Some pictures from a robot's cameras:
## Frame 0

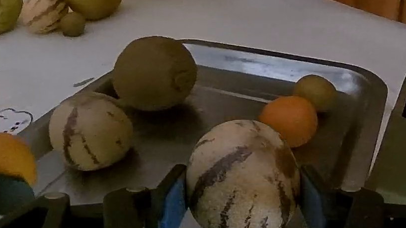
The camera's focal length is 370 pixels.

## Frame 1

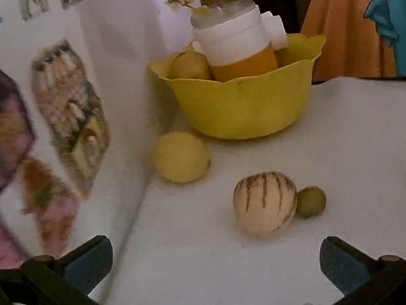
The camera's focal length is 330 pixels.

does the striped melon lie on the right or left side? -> right
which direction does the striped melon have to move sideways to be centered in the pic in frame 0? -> right
